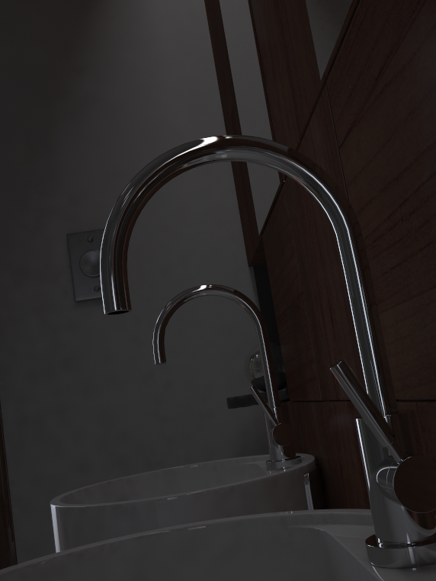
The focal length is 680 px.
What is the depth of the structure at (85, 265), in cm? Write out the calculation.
Endpoints: (84, 231), (92, 299)
Real span ≈ 16.0 cm
Span in pixels = √((92 − 84)² + (299 − 231)²) = 68 px
Distance from the camera = focal length × real span / span in pixels = 680 × 16.0 / 68 = 160.0 cm
